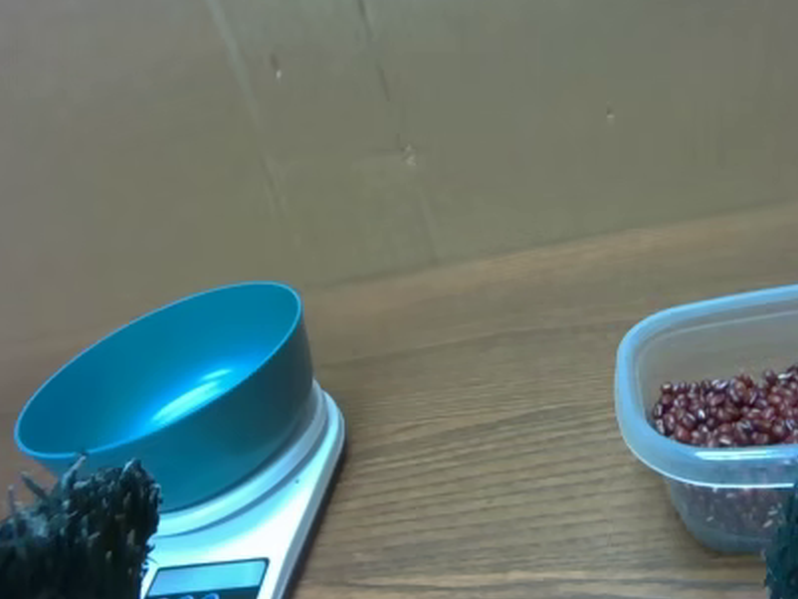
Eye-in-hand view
Prompt: Which way in the frame, right or left, does the blue bowl at (114, 410) need to be nudged to align with the gripper?
(a) right
(b) left
Response: (a) right

Prompt: If the blue bowl at (114, 410) marks the destination, how far should the white scale at (229, 544) travel left/right, up/down and forward/back as the camera sees it?
(a) left 10.6 centimeters, down 5.3 centimeters, forward 7.9 centimeters
(b) left 10.6 centimeters, up 5.3 centimeters, forward 7.9 centimeters
(c) right 10.6 centimeters, down 5.3 centimeters, forward 7.9 centimeters
(d) right 10.6 centimeters, up 5.3 centimeters, forward 7.9 centimeters
Response: (b) left 10.6 centimeters, up 5.3 centimeters, forward 7.9 centimeters

